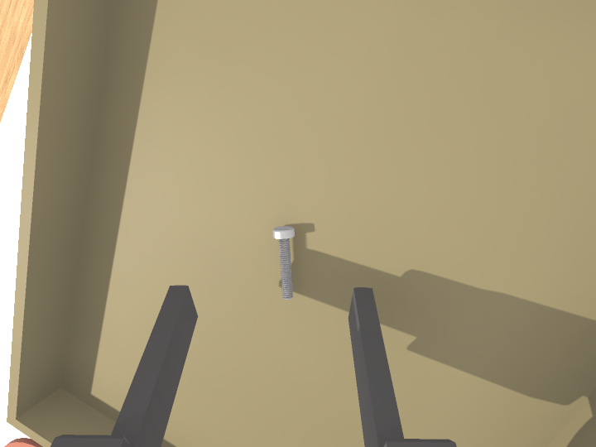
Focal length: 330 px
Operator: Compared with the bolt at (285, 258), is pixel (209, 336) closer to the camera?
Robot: No
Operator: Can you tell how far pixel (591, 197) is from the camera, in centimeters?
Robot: 11
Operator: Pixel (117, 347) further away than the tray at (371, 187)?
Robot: Yes
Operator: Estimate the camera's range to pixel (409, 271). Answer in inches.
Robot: 5
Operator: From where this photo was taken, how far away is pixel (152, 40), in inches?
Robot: 6
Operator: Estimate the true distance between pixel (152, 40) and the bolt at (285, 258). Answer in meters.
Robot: 0.11
